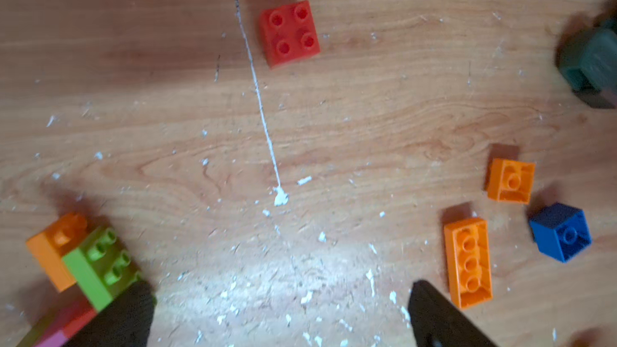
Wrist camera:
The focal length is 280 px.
**Question:** If the blue brick seen at column 559, row 225 were knocked directly away from the studs-up lime brick seen at column 102, row 266, would it slide toward the left or right edge of the picture?
**Answer:** right

**Question:** Which side edge of the image does the blue brick seen at column 559, row 225 manage to be nearer to than the studs-up lime brick seen at column 102, row 266, right or left?
**Answer:** right

